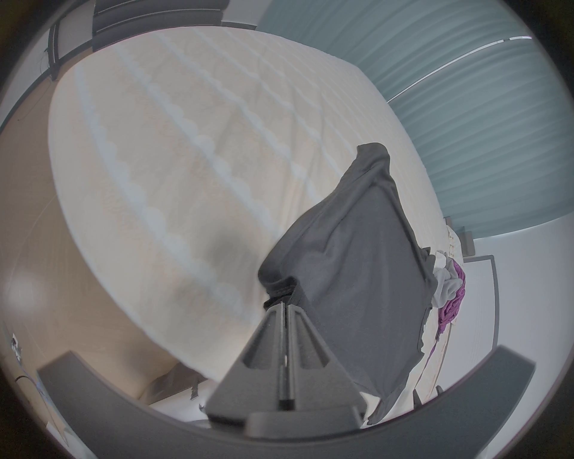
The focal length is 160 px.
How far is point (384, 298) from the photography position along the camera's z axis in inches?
8.94

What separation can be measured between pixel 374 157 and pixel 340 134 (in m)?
0.078

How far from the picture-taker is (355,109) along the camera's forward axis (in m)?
0.347

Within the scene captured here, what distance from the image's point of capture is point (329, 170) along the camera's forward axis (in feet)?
0.708

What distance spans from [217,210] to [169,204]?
0.041 metres

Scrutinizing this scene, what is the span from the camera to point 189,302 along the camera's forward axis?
0.105 meters

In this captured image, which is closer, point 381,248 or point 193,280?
point 193,280

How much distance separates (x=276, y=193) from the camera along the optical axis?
6.40 inches

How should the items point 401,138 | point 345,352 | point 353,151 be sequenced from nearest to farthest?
point 345,352 < point 353,151 < point 401,138

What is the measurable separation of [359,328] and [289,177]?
224 mm

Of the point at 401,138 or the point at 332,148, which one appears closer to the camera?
the point at 332,148

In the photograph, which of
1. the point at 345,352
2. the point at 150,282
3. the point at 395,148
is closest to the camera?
the point at 150,282

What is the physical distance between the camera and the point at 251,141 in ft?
0.514

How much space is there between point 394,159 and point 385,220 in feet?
0.965

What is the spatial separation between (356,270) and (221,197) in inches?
7.48

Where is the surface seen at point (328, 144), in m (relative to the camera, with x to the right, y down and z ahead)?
(0.069, -0.140, 0.231)

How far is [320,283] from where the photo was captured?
0.518ft

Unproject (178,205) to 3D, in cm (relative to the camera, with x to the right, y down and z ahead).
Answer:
(-8.8, -2.0, 11.1)

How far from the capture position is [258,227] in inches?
5.73

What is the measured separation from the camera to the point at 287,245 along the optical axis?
0.488 feet

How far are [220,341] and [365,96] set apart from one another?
0.833 metres

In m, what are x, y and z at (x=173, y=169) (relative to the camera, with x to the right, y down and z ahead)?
(-0.098, -0.052, 0.110)

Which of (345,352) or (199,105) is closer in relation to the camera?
(199,105)
